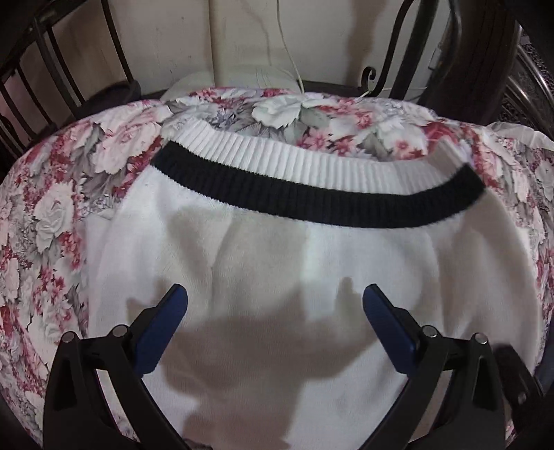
Along the viewing direction, how far away is the surface at [124, 313], in metres? Tell me briefly. Answer: In this image, the depth of the surface at [124, 313] is roughly 0.118 m.
Please tell me the depth of the surface at [339, 307] as seen from the camera. Answer in metres. Tell me briefly. Answer: The range from the camera to the surface at [339, 307] is 0.130 m.
0.056 m — is the surface at [175, 311] closer than that to the camera? Answer: no
Next, the distance between the surface at [175, 311] and the surface at [124, 313]. Answer in metres. Tell me briefly. Answer: distance from the surface at [175, 311] to the surface at [124, 313] is roughly 0.070 m
Compute the depth of the surface at [237, 187] in camera coordinates. Answer in metres. Tell me briefly. Answer: The surface at [237, 187] lies at roughly 0.146 m from the camera.
So how far away from us is the surface at [371, 229] in this picture, in metres? Tell me briefly. Answer: The distance from the camera to the surface at [371, 229] is 0.141 m.
Please tell me the depth of the surface at [98, 242] as seen from the camera. Answer in metres. Tell me briefly. Answer: The camera is separated from the surface at [98, 242] by 0.131 m.
